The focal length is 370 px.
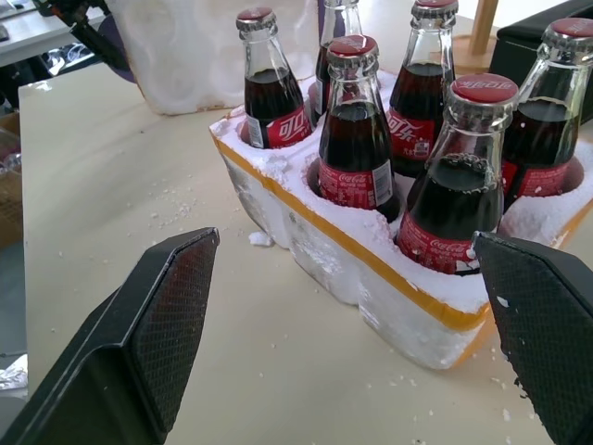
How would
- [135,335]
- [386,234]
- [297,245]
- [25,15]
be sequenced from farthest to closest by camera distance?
[25,15] > [297,245] > [386,234] > [135,335]

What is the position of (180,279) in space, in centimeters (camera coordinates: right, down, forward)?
(-2.3, 1.2, 7.6)

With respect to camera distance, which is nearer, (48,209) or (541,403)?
(541,403)

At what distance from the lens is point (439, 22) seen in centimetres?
22.3

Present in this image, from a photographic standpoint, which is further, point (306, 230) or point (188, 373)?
point (306, 230)

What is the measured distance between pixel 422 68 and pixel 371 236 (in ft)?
0.40

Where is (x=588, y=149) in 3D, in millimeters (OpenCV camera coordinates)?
(189, -46, 230)

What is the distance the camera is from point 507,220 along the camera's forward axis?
20.8 centimetres

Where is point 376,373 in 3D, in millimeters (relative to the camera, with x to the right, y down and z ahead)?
(59, 106, 255)

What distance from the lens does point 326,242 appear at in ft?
0.79

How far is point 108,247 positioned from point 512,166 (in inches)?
14.32

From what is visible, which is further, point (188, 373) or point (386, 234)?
point (386, 234)

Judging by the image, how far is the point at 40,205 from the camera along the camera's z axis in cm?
44.0

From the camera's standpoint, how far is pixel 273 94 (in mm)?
266

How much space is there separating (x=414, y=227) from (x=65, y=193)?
432 millimetres

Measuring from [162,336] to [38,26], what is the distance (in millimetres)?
1360

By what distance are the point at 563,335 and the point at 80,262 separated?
1.320 feet

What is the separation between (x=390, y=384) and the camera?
0.25 meters

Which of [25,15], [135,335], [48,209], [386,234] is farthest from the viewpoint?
[25,15]

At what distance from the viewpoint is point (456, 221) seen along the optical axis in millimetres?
182

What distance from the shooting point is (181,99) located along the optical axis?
526mm

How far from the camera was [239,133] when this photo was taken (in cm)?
30.1

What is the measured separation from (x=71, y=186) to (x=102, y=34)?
0.20 metres
